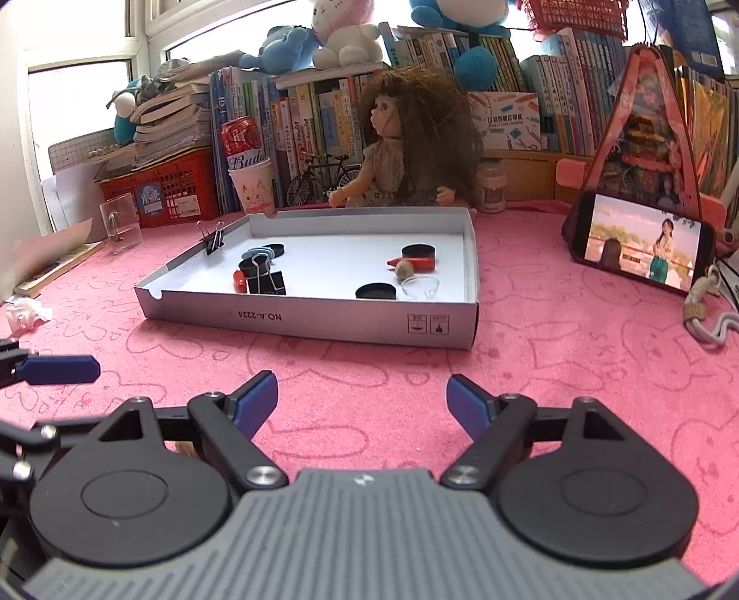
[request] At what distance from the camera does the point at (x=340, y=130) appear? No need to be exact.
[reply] 581 mm.
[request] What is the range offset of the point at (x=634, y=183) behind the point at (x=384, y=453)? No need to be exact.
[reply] 121 mm.
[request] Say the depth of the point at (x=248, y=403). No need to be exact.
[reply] 104 mm.
